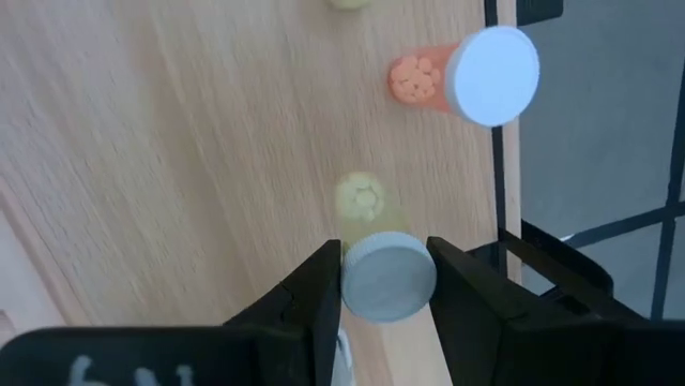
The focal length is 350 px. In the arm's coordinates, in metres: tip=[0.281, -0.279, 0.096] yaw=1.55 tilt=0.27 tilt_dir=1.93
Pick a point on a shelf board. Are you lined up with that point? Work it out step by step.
Shelf board: at (214, 161)
Going straight down, the gripper lands at: (379, 253)
Offset right in the picture ≈ -0.053 m
Offset up in the picture ≈ 0.023 m
Picture right, in the arm's axes = (cos(yaw), sin(yaw)) = (cos(1.55), sin(1.55)) = (0.021, 1.000)
Picture up, in the arm's axes = (-sin(yaw), cos(yaw)) = (-1.000, 0.021)
Move = offset right × picture right + offset up × picture up = -0.053 × (0.021, 1.000) + 0.023 × (-1.000, 0.021) = (-0.024, -0.053) m
New position = tip + move = (0.281, -0.279) + (-0.024, -0.053) = (0.257, -0.332) m
Distance to move = √((-0.024)² + (-0.053)²) = 0.058 m
Lined up (within 0.02 m)? 0.058 ≥ 0.02, so no
